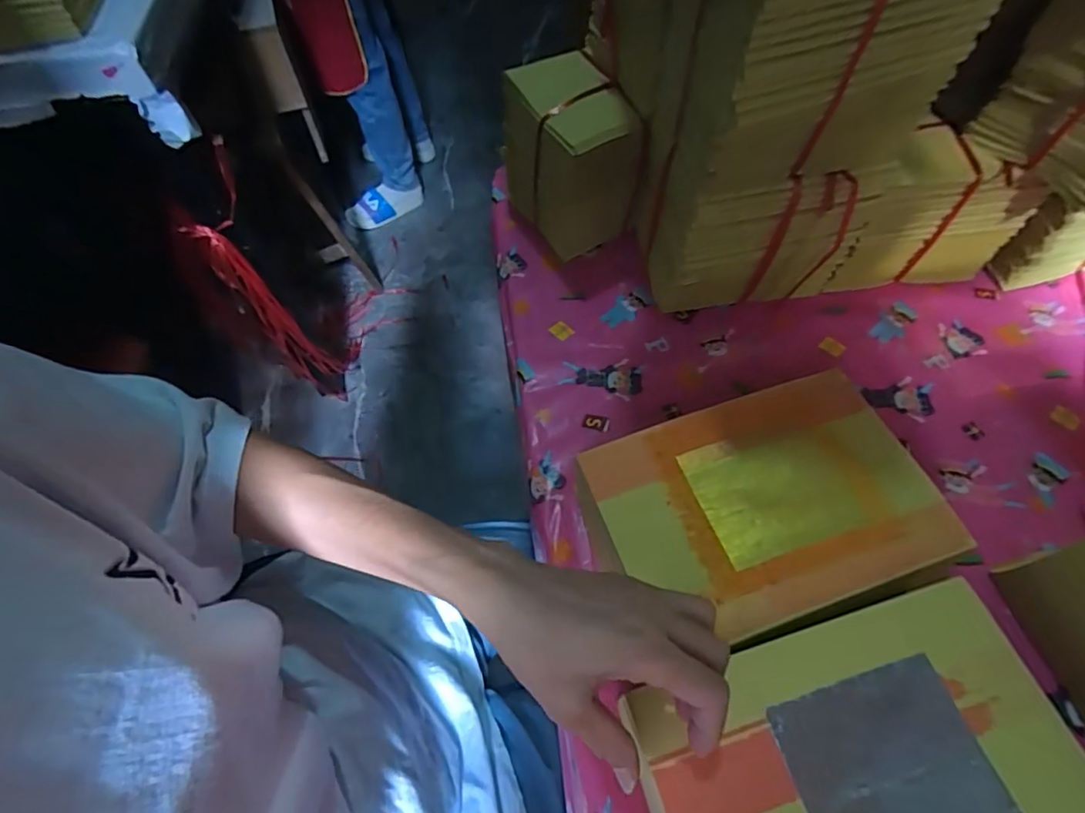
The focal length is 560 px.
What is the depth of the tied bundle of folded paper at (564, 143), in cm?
55.6
